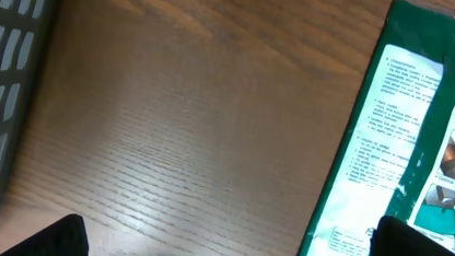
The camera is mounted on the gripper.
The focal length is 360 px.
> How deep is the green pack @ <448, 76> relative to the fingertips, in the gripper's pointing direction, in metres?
0.204 metres
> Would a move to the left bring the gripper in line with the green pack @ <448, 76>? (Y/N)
N
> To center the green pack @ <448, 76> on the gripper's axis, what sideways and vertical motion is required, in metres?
right 0.183 metres, then down 0.031 metres
